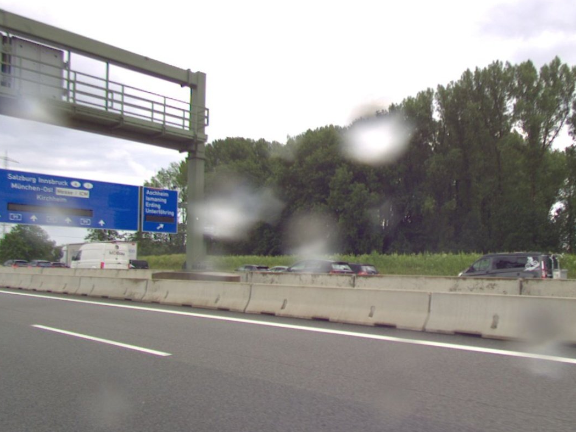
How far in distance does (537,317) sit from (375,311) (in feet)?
12.2

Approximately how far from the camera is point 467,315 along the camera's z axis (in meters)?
10.1

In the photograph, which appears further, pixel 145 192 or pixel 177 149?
pixel 145 192

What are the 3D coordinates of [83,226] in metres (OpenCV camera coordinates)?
(-23.62, 1.33, 67.64)

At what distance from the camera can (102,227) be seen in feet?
227

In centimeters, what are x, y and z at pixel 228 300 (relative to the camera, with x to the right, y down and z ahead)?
(-167, 239, 1602)

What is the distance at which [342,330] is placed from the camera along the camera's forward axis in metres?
11.3

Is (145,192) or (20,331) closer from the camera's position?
(20,331)

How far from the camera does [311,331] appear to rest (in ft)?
36.8

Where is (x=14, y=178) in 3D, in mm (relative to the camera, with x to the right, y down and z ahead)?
(-29050, -3803, 63336)

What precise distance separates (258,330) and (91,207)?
61067 mm

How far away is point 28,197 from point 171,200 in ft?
55.9

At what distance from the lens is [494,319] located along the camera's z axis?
31.6ft

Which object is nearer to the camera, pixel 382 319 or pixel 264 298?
pixel 382 319

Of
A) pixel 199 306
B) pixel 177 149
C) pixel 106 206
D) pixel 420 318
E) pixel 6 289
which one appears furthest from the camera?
pixel 106 206

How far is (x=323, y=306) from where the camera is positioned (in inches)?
515

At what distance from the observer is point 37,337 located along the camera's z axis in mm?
11326

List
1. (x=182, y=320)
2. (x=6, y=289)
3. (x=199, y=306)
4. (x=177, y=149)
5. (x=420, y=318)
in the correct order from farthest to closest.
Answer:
(x=6, y=289) > (x=177, y=149) > (x=199, y=306) > (x=182, y=320) > (x=420, y=318)

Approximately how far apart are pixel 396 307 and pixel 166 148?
1284cm

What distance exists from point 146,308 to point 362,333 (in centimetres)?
959

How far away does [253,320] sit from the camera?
534 inches

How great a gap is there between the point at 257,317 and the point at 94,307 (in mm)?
7257

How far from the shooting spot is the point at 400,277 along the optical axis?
16.8 meters
